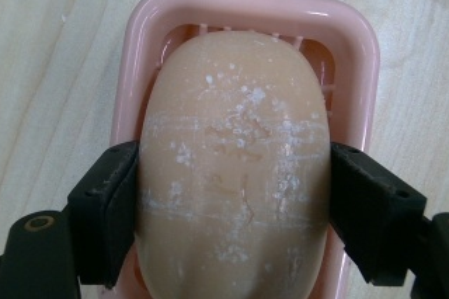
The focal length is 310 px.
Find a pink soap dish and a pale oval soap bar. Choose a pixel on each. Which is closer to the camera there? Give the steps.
Pink soap dish: pixel (187, 9), depth ≈ 10.7 cm
Pale oval soap bar: pixel (235, 152), depth ≈ 7.4 cm
Compare the depths: 7.4 < 10.7
Answer: pale oval soap bar
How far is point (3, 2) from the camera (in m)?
0.132
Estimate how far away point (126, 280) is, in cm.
9.6
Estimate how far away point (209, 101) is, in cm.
7.7
